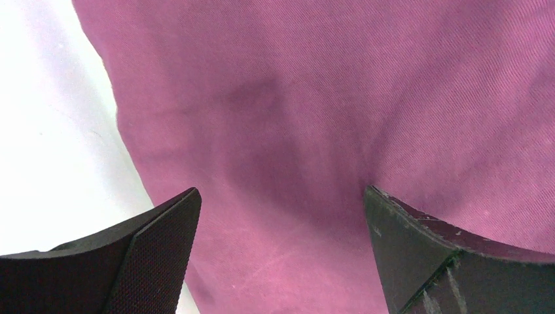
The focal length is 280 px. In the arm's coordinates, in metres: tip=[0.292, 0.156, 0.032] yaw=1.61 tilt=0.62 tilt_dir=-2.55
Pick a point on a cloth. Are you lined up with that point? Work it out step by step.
Cloth: at (297, 101)
Spot straight below the gripper: (291, 182)
Offset right in the picture ~ 0.003 m
Offset up in the picture ~ 0.047 m
Picture right, in the arm's axes = (cos(yaw), sin(yaw)) = (cos(1.61), sin(1.61)) = (-0.039, 0.999)
Picture up, in the arm's axes = (-sin(yaw), cos(yaw)) = (-0.999, -0.039)
Move = offset right * picture right + offset up * picture up = 0.003 * (-0.039, 0.999) + 0.047 * (-0.999, -0.039) = (-0.047, 0.001) m
Goal = tip + move = (0.292, 0.156) + (-0.047, 0.001) = (0.245, 0.157) m
Distance to move = sqrt((-0.047)**2 + 0.001**2) = 0.047 m
Lined up (within 0.02 m)? 0.047 >= 0.02, so no
